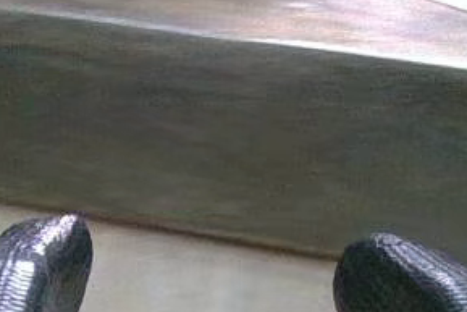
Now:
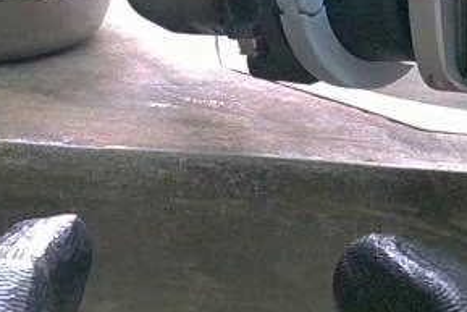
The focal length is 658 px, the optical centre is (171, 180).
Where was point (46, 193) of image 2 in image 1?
[178, 84]
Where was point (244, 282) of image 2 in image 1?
[374, 193]
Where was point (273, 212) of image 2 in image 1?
[417, 122]
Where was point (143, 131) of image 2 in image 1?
[284, 29]
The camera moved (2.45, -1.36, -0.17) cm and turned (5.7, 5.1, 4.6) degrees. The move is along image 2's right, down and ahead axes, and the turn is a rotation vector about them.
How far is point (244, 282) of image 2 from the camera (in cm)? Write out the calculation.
Same point in image 1: (374, 193)
Lens distortion: small
Without the rotation = (374, 193) rotated by (-5.7, -5.1, -4.6) degrees = (315, 244)
Parallax in x = 315 − 244 = 71 px
Pixels from centre = 315 − 171 = 144 px
Depth = (focal length × move right − pixels from centre × move ahead) / parallax = (658 × 2.45 − 144 × (-0.17)) / 71 = (1612.1 − (-24.48)) / 71 = 1636.58 / 71 = 23.1 cm
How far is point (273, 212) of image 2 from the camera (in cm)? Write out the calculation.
Same point in image 1: (417, 122)
Lens distortion: small
Without the rotation = (417, 122) rotated by (-5.7, -5.1, -4.6) degrees = (349, 172)
Parallax in x = 349 − 273 = 76 px
Pixels from centre = 349 − 171 = 178 px
Depth = (focal length × move right − pixels from centre × move ahead) / parallax = (658 × 2.45 − 178 × (-0.17)) / 76 = (1612.1 − (-30.26)) / 76 = 1642.36 / 76 = 21.6 cm
